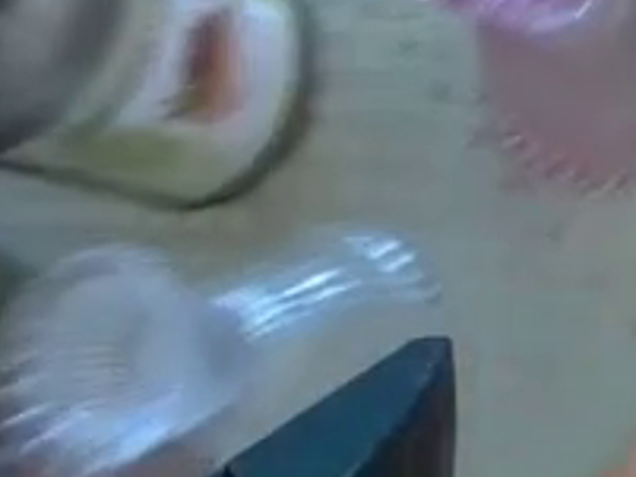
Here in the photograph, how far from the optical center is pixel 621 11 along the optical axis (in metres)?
0.247

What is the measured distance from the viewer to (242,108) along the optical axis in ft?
0.866

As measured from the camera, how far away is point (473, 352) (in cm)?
25.4

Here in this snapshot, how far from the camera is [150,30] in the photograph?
0.232 meters

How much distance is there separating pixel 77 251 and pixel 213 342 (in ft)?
0.170

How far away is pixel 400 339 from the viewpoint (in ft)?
0.864

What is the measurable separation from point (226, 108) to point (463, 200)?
0.202ft

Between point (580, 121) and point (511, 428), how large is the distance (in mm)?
77

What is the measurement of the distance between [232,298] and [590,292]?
0.318 ft

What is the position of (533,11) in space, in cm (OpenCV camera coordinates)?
(5.5, -5.9, 25.8)

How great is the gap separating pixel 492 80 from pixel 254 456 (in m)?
0.196

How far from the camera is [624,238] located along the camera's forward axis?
24.0 centimetres

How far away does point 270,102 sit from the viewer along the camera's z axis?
0.273m

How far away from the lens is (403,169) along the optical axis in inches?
10.63

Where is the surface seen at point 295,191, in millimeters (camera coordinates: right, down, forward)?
(-5, -13, 283)

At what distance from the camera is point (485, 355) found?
0.252m

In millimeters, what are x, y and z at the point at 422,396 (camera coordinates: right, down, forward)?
(9, 14, 90)
